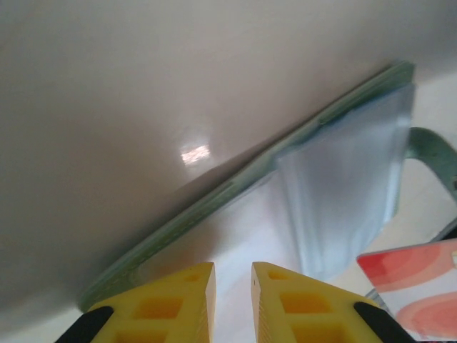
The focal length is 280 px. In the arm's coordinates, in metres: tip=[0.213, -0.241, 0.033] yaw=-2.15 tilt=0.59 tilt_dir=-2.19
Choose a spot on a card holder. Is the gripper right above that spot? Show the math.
Card holder: at (214, 204)
Where the gripper would land: (212, 251)
Gap right in the image ≈ 0.003 m
Gap up in the image ≈ 0.020 m
Image right, in the arm's axes = (cos(yaw), sin(yaw)) = (cos(-2.15), sin(-2.15)) = (-0.547, -0.837)
Image up, in the arm's axes = (-sin(yaw), cos(yaw)) = (0.837, -0.547)
Move = gap right × image right + gap up × image up = 0.003 × (-0.547, -0.837) + 0.020 × (0.837, -0.547) = (0.015, -0.013) m
New position = tip + move = (0.213, -0.241) + (0.015, -0.013) = (0.228, -0.254) m
Distance to move = √(0.015² + (-0.013)²) = 0.01985 m
Lined up (within 0.02 m)? 0.01985 < 0.02, so yes
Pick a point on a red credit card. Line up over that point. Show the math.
Red credit card: at (418, 286)
Where the gripper would land: (212, 251)
Gap right in the image ≈ 0.074 m
Gap up in the image ≈ -0.025 m
Image right, in the arm's axes = (cos(yaw), sin(yaw)) = (cos(-2.15), sin(-2.15)) = (-0.547, -0.837)
Image up, in the arm's axes = (-sin(yaw), cos(yaw)) = (0.837, -0.547)
Move = gap right × image right + gap up × image up = 0.074 × (-0.547, -0.837) + (-0.025) × (0.837, -0.547) = (-0.061, -0.048) m
New position = tip + move = (0.213, -0.241) + (-0.061, -0.048) = (0.152, -0.289) m
Distance to move = √((-0.061)² + (-0.048)²) = 0.078 m
Lined up before the move (within 0.02 m)? 0.078 ≥ 0.02, so no
